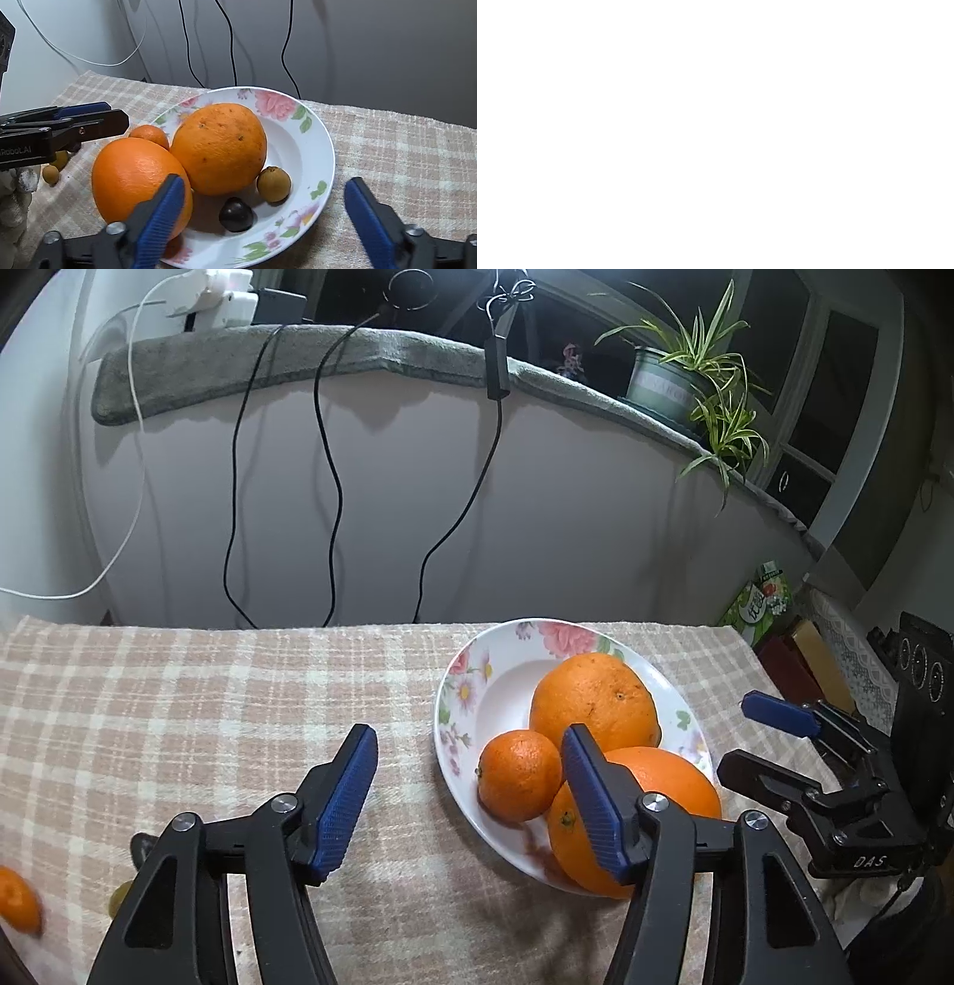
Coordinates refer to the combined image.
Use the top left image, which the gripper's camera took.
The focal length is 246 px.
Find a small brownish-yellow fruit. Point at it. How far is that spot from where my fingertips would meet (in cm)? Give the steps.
Where the fingertips would meet: at (264, 181), depth ~ 12.9 cm
Small brownish-yellow fruit: at (273, 183), depth ~ 16.7 cm
Ahead = object depth - fingertip depth = 16.7 - 12.9 = 3.8 cm
Right of the fingertips ~ 0.7 cm
Down from the fingertips ~ 1.2 cm
Total distance = sqrt(ahead**2 + right**2 + down**2) = sqrt(3.8**2 + 0.7**2 + 1.2**2) = 4.0 cm
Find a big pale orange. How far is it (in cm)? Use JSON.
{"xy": [218, 147], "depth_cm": 15.7}
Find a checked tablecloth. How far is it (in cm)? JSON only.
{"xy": [420, 165], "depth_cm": 18.7}
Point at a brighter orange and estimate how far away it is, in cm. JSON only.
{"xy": [133, 177], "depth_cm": 11.7}
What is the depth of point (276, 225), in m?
0.148
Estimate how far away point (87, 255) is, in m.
0.056
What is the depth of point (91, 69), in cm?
47.4
